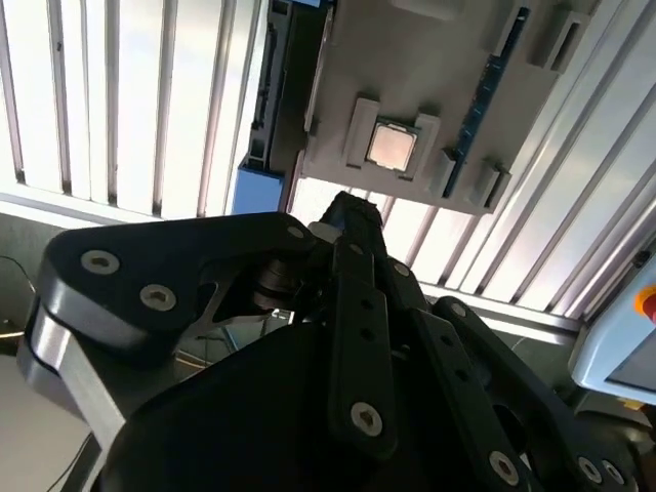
camera range to the point at x=384, y=263: 4.9 in
the point at x=248, y=179 observed depth: 7.0 in
the point at x=599, y=353 depth value: 15.7 in
